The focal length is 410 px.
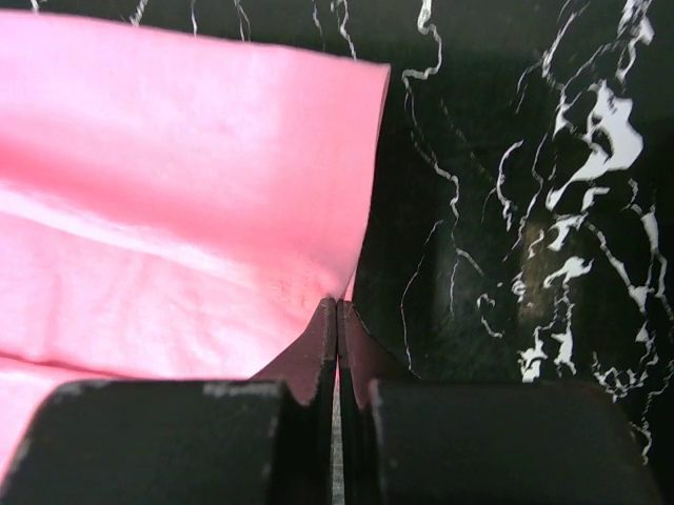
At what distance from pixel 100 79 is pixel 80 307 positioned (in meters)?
0.11

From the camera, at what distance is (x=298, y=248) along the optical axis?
184 millimetres

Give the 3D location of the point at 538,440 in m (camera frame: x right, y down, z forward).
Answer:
(0.015, 0.014, 0.031)

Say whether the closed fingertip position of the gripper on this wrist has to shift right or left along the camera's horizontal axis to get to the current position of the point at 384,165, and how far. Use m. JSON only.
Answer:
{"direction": "right", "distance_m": 0.022}

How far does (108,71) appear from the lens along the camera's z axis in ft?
0.59

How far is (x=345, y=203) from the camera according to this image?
7.11 inches

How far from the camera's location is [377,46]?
0.18 metres

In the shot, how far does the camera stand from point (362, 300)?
7.92 inches

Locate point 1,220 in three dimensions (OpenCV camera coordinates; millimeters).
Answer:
(-169, -18, 202)

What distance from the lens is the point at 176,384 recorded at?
3.5cm

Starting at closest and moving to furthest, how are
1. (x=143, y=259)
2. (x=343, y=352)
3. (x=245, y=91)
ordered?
1. (x=343, y=352)
2. (x=245, y=91)
3. (x=143, y=259)

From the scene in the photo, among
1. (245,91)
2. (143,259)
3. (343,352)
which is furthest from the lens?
(143,259)

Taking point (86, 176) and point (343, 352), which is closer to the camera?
point (343, 352)

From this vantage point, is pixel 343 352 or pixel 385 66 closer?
pixel 343 352

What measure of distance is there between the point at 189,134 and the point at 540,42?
162mm

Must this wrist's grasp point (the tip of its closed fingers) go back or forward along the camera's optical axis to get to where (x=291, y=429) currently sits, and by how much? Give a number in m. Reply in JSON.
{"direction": "back", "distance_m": 0.105}

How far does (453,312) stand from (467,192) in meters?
0.06

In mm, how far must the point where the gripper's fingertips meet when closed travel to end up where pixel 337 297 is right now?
33

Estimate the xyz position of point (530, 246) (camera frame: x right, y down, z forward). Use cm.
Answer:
(8.9, -0.5, 19.3)

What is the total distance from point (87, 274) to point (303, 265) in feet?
0.37

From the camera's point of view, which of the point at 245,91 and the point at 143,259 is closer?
the point at 245,91

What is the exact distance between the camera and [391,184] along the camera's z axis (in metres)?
0.19

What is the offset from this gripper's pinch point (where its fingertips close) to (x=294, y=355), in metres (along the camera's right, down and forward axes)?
(-0.009, 0.003, -0.055)

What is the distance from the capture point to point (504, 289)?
196 mm

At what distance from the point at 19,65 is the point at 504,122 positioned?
0.725ft

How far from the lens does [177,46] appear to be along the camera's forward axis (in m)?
0.18

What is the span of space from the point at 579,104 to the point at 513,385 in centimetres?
19.3
